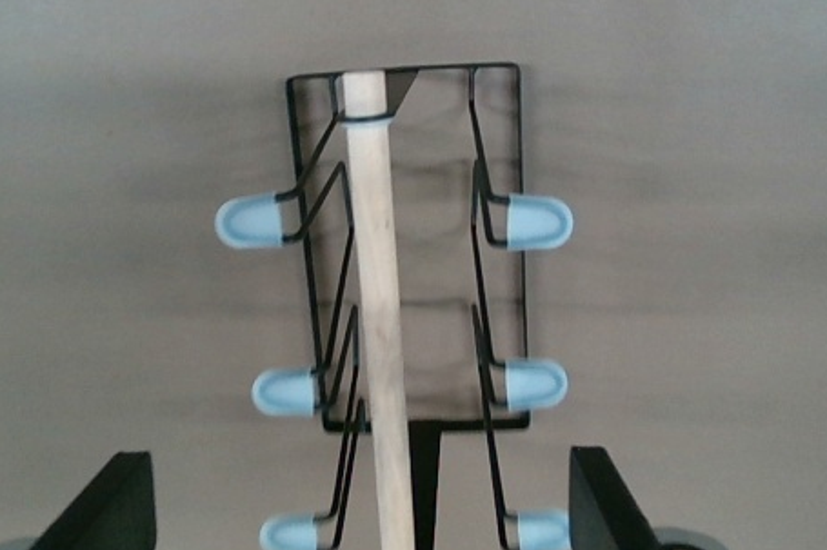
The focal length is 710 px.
pixel of the wooden rod handle:
[382, 371]
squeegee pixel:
Not in frame
